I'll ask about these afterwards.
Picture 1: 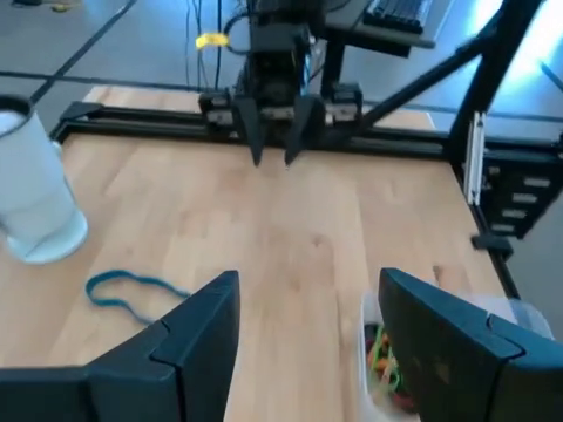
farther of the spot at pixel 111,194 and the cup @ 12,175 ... the spot at pixel 111,194
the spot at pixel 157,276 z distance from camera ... 50.2 centimetres
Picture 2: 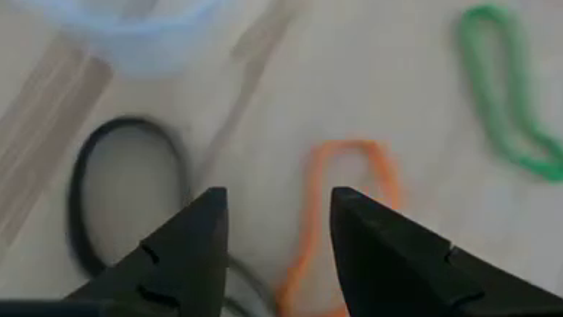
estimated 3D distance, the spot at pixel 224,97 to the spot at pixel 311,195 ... 4.6 centimetres
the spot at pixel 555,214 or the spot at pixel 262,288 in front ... the spot at pixel 262,288
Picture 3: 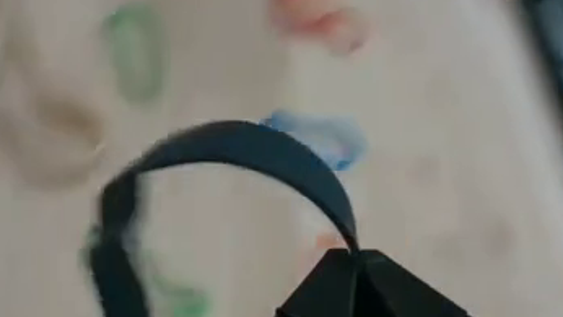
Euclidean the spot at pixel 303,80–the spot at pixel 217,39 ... 7.1 centimetres
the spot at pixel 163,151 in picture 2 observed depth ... 15.8 centimetres
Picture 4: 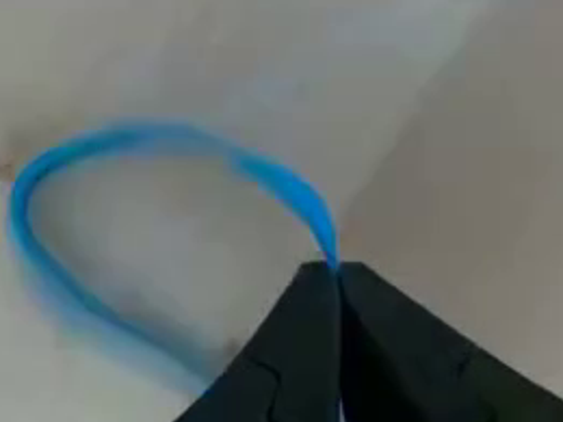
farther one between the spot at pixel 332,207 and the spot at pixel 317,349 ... the spot at pixel 332,207
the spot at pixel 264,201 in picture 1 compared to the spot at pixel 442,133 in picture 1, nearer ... the spot at pixel 264,201 in picture 1
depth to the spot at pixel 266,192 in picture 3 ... 34.0 centimetres
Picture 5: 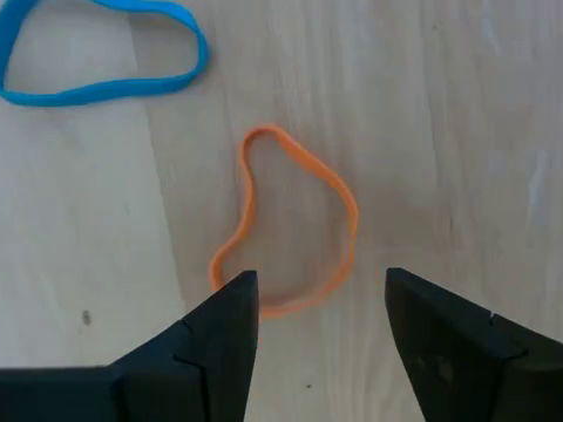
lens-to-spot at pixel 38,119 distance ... 13.5 centimetres
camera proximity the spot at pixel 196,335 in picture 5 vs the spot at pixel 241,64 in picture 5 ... the spot at pixel 196,335 in picture 5
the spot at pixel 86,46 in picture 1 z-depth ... 286.2 centimetres
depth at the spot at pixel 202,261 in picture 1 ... 52.5 centimetres
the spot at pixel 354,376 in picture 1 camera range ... 42.9 centimetres
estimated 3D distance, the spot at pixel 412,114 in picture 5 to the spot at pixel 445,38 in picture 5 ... 2.6 centimetres
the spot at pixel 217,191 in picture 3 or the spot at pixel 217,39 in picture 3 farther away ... the spot at pixel 217,39 in picture 3
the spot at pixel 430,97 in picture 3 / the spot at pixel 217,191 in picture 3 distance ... 22.7 centimetres
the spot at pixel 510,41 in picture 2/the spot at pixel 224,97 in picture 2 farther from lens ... the spot at pixel 510,41 in picture 2
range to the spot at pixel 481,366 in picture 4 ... 7.2 centimetres
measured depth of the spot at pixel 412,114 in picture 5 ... 12.7 centimetres
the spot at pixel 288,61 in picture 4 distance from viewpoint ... 11.4 centimetres
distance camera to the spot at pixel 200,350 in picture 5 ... 6.2 centimetres
